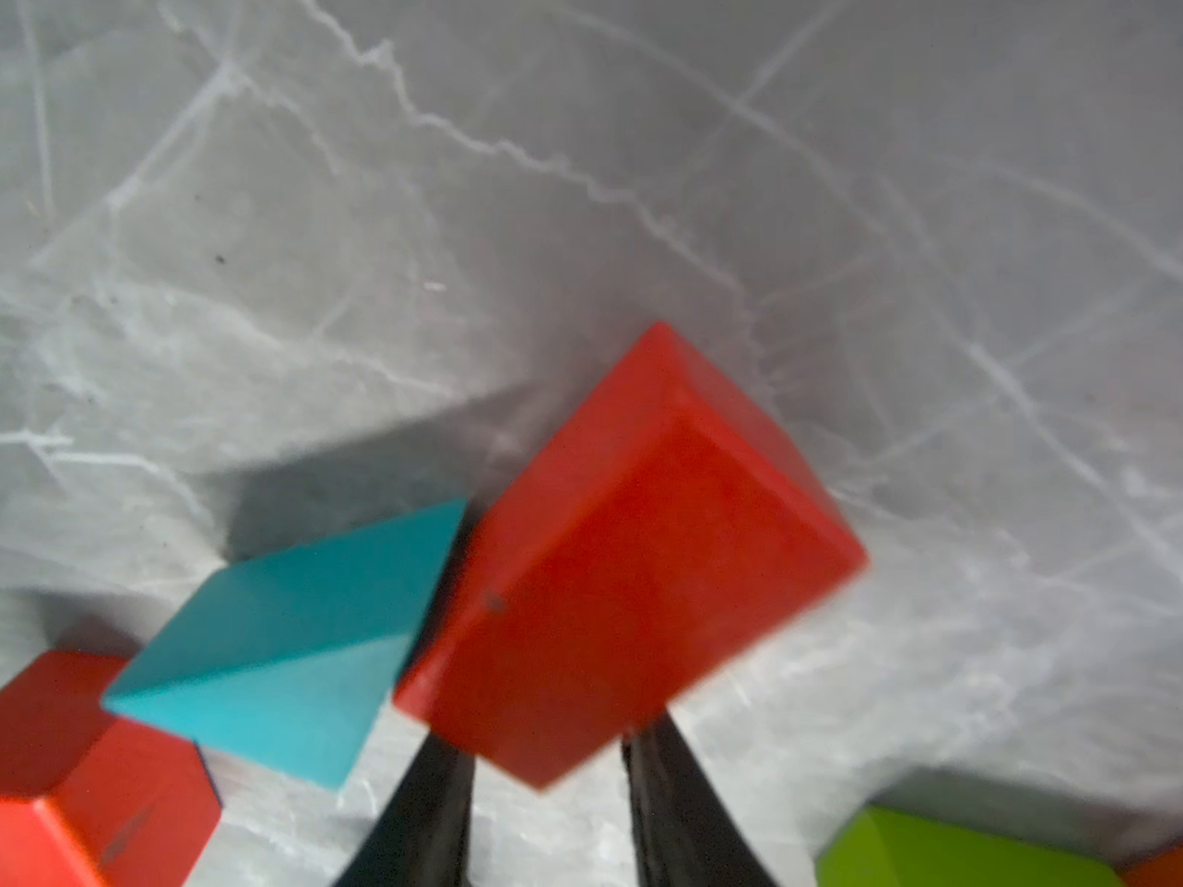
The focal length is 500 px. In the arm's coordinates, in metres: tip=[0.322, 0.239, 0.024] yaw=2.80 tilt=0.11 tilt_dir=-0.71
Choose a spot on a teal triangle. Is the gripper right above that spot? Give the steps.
Teal triangle: pixel (267, 673)
Where the gripper would land: (538, 655)
Gap right in the image ≈ -0.037 m
Gap up in the image ≈ 0.027 m (measured parallel to the ground, though from here the point appears below the landing spot)
Image right, in the arm's axes = (cos(yaw), sin(yaw)) = (cos(2.80), sin(2.80)) = (-0.942, 0.335)
Image up, in the arm's axes = (-sin(yaw), cos(yaw)) = (-0.335, -0.942)
Move = gap right × image right + gap up × image up = -0.037 × (-0.942, 0.335) + 0.027 × (-0.335, -0.942) = (0.026, -0.038) m
Target = tip + move = (0.322, 0.239) + (0.026, -0.038) = (0.348, 0.201) m
Length of the move = √(0.026² + (-0.038)²) = 0.046 m
Lined up (within 0.02 m)? 0.046 ≥ 0.02, so no
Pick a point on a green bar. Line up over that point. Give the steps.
Green bar: pixel (893, 848)
Where the gripper would land: (538, 655)
Gap right in the image ≈ 0.081 m
Gap up in the image ≈ -0.039 m
Image right, in the arm's axes = (cos(yaw), sin(yaw)) = (cos(2.80), sin(2.80)) = (-0.942, 0.335)
Image up, in the arm's axes = (-sin(yaw), cos(yaw)) = (-0.335, -0.942)
Move = gap right × image right + gap up × image up = 0.081 × (-0.942, 0.335) + (-0.039) × (-0.335, -0.942) = (-0.063, 0.064) m
Target = tip + move = (0.322, 0.239) + (-0.063, 0.064) = (0.259, 0.303) m
Length of the move = √((-0.063)² + 0.064²) = 0.090 m
Lined up to begin with (within 0.02 m)? 0.090 ≥ 0.02, so no
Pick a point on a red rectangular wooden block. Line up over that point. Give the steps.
Red rectangular wooden block: pixel (666, 534)
Where the gripper would land: (538, 655)
Gap right in the image ≈ 0.016 m
Gap up in the image ≈ 0.053 m
Image right, in the arm's axes = (cos(yaw), sin(yaw)) = (cos(2.80), sin(2.80)) = (-0.942, 0.335)
Image up, in the arm's axes = (-sin(yaw), cos(yaw)) = (-0.335, -0.942)
Move = gap right × image right + gap up × image up = 0.016 × (-0.942, 0.335) + 0.053 × (-0.335, -0.942) = (-0.033, -0.045) m
Target = tip + move = (0.322, 0.239) + (-0.033, -0.045) = (0.289, 0.194) m
Length of the move = √((-0.033)² + (-0.045)²) = 0.056 m
Lined up to begin with (within 0.02 m)? 0.056 ≥ 0.02, so no
